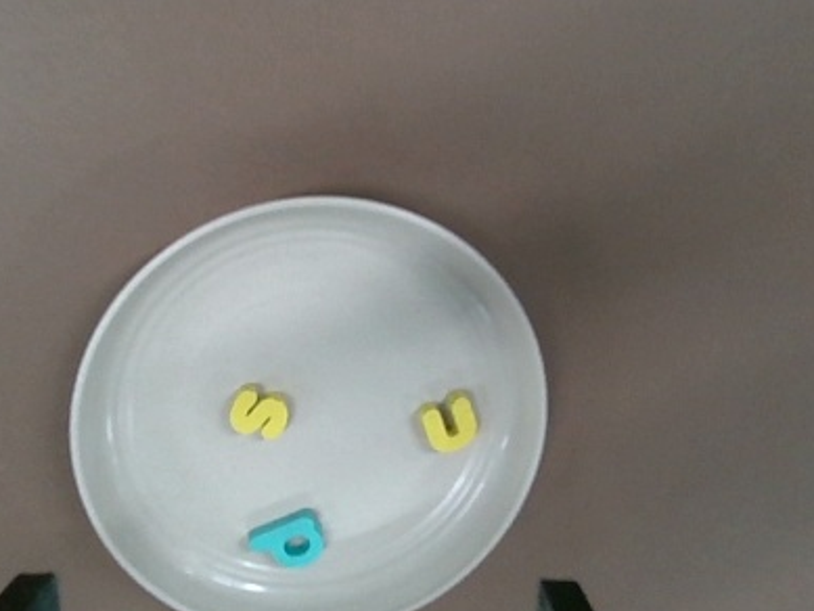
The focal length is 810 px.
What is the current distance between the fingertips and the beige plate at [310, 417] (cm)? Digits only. 19.3
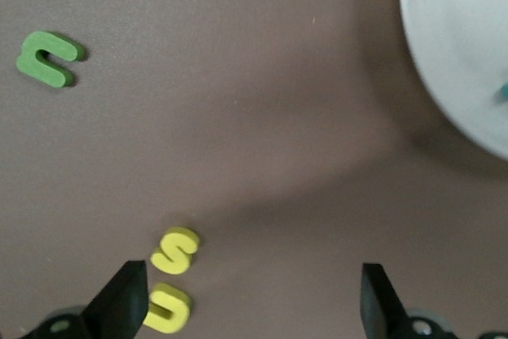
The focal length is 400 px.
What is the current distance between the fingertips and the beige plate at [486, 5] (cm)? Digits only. 17.6
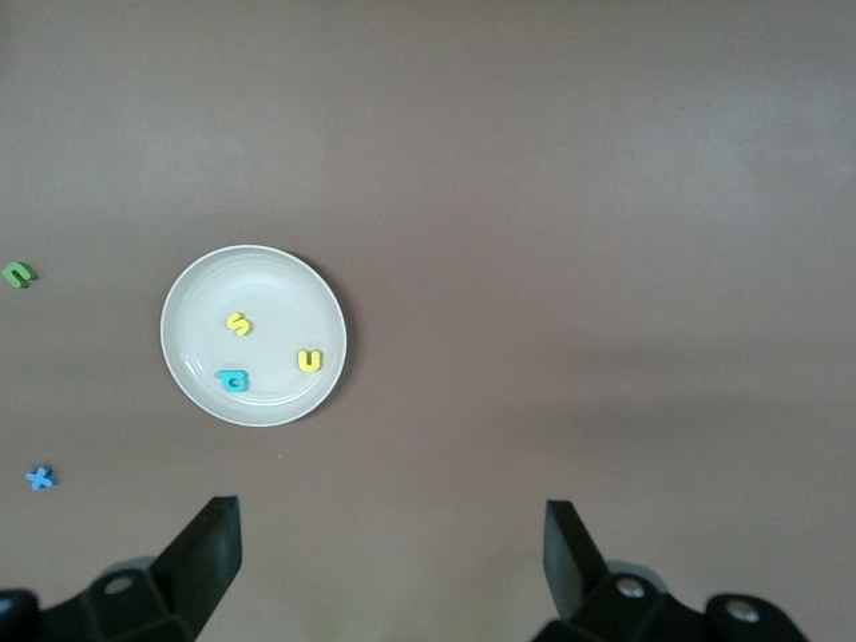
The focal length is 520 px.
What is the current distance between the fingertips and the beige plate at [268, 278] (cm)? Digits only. 43.9
